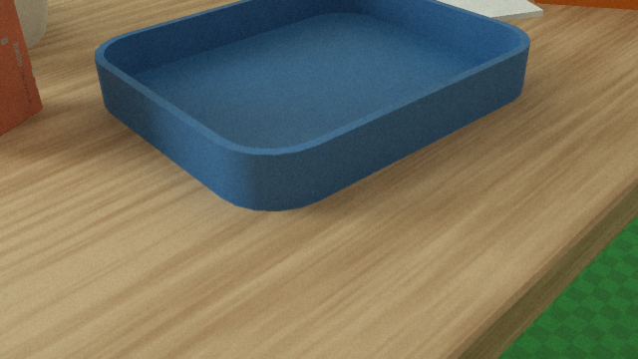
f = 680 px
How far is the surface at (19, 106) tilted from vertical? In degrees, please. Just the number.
0
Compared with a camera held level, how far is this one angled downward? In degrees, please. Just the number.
34
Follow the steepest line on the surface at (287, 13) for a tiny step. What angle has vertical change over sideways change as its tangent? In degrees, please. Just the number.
90
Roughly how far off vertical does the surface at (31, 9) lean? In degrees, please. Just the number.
13
